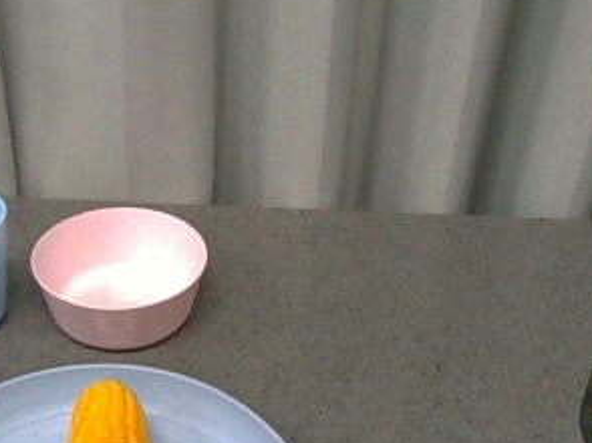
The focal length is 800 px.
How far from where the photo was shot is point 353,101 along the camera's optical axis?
69.0 cm

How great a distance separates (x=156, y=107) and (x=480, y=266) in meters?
0.284

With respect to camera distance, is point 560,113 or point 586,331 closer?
point 586,331

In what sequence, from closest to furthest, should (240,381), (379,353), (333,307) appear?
(240,381) → (379,353) → (333,307)

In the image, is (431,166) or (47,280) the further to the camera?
(431,166)

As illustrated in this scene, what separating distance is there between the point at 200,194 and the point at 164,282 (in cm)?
14.4

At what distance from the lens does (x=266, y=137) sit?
68.7cm

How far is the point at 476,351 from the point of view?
558 millimetres

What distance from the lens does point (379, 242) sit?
669 mm

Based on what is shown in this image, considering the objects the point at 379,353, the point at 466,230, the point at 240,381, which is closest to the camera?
the point at 240,381

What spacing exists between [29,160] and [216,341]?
0.874 feet

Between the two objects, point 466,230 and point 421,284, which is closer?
point 421,284

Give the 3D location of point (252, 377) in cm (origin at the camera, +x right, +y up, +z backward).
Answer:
(-2.9, -10.0, -51.6)

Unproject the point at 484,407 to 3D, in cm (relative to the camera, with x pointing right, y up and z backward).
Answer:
(11.2, -11.3, -51.3)

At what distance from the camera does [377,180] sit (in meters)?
0.743

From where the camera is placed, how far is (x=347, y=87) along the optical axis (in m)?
0.670

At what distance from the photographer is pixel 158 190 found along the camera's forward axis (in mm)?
692

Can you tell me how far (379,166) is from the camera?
0.735m

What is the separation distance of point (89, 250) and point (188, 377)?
0.547 feet

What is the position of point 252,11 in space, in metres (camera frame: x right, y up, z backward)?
(-0.035, 0.168, -0.640)

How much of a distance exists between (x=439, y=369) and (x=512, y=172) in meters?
0.256

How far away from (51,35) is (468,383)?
1.314 feet

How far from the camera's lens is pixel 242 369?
523mm
